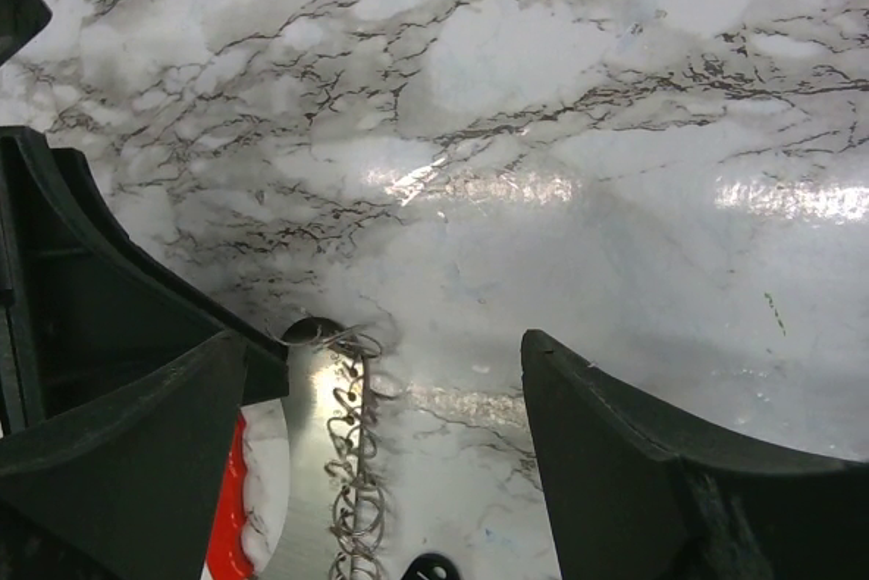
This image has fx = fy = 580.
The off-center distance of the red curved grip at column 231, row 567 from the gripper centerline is 3.0 inches left.
